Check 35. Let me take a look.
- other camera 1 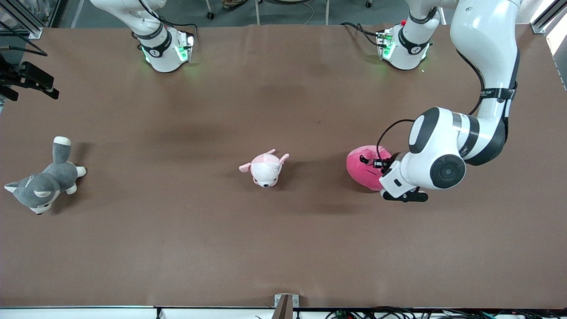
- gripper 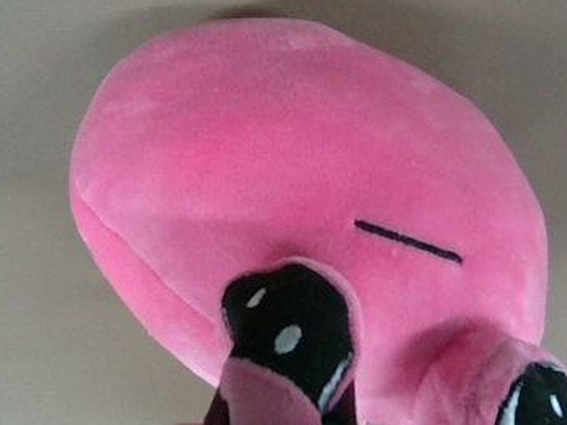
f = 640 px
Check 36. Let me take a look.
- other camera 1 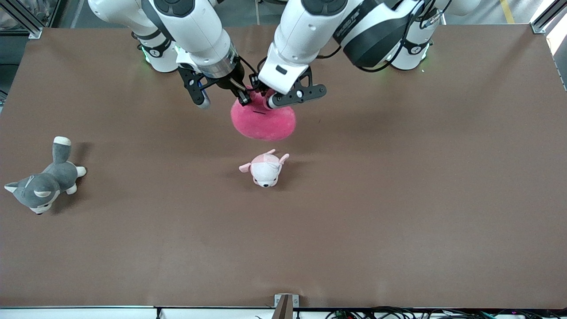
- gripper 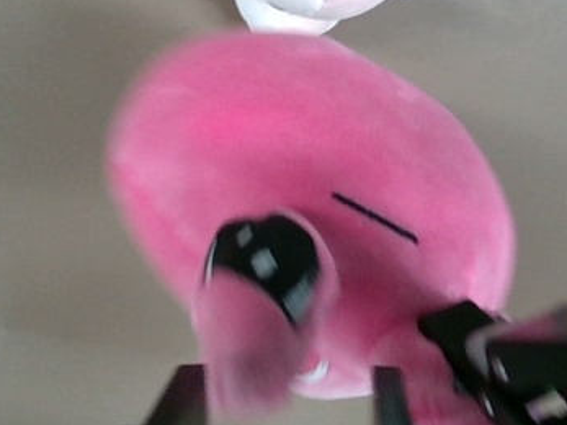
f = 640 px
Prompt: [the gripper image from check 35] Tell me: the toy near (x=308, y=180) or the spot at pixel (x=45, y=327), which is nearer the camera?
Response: the toy near (x=308, y=180)

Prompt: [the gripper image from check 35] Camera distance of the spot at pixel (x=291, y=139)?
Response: Close to 7.0in.

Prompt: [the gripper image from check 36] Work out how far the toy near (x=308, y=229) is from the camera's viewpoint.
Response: Its depth is about 8.4in.

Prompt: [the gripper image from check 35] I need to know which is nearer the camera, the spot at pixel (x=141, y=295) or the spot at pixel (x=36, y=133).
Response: The spot at pixel (x=141, y=295) is closer.

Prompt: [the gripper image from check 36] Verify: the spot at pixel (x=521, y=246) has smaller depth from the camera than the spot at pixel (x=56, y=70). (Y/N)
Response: N

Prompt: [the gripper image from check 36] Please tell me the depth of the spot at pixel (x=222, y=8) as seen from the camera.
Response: It's 19.9in away.

